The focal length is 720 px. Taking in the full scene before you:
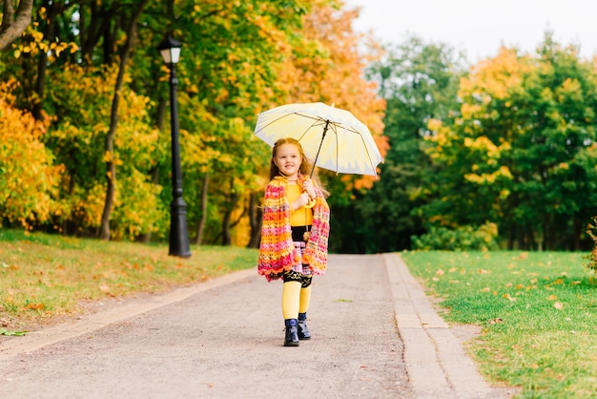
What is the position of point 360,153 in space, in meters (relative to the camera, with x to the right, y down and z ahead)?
(0.59, -0.44, 6.86)

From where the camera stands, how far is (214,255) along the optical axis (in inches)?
696

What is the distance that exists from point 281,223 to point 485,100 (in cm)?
2730

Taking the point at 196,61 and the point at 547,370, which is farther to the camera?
the point at 196,61

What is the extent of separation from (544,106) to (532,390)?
85.7 ft

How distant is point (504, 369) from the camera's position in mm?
4734

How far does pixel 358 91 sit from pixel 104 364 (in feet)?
79.7

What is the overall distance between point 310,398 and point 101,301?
5.51 metres

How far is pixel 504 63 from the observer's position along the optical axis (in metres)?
32.5

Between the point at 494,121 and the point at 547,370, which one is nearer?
the point at 547,370

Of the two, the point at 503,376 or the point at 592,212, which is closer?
the point at 503,376

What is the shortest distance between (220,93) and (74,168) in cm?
426

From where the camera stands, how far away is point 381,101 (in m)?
30.9

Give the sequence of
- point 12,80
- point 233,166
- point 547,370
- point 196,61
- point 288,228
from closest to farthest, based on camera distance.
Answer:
point 547,370, point 288,228, point 12,80, point 196,61, point 233,166

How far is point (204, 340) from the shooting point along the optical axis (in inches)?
250

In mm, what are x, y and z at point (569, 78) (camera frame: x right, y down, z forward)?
(10529, -4682, 27859)

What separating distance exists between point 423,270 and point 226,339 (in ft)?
27.4

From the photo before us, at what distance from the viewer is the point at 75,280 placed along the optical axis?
10297 millimetres

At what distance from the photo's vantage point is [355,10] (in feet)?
89.6

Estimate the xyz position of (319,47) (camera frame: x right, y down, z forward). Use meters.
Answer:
(0.53, -3.94, 18.59)

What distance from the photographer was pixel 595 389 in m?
4.05

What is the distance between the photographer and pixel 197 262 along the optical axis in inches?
592

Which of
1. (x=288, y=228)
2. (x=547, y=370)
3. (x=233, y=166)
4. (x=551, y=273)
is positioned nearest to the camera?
(x=547, y=370)
